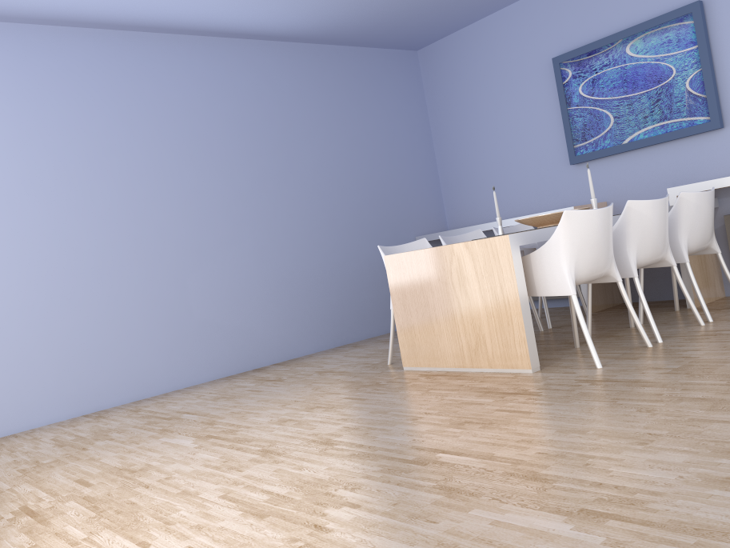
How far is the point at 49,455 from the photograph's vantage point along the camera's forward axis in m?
3.70

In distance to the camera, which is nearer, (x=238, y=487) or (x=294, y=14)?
(x=238, y=487)

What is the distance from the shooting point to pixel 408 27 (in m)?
6.33

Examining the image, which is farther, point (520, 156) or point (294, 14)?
point (520, 156)

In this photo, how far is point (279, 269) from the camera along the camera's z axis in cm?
591

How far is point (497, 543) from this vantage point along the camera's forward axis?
1.71 m

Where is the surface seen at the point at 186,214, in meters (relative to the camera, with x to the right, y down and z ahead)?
(-1.37, -0.45, 5.44)

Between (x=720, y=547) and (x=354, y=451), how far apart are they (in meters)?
1.48

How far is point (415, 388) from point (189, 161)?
2.80 meters

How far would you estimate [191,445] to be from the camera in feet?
11.0

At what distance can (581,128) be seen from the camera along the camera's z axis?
574 centimetres

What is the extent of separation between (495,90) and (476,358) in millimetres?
3375

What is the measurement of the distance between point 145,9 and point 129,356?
96.1 inches

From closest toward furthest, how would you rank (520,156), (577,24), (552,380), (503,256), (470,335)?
(552,380) < (503,256) < (470,335) < (577,24) < (520,156)

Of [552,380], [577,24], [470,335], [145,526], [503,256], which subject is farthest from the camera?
[577,24]

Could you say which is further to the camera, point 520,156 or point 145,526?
point 520,156

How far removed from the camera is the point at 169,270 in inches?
210

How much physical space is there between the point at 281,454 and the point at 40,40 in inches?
142

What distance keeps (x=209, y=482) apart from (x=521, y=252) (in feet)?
9.98

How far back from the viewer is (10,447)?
162 inches

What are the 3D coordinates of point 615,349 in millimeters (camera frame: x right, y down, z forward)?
(1370, 411, 3873)

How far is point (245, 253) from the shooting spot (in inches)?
225

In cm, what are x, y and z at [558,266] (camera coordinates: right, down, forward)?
(98, -4, 359)
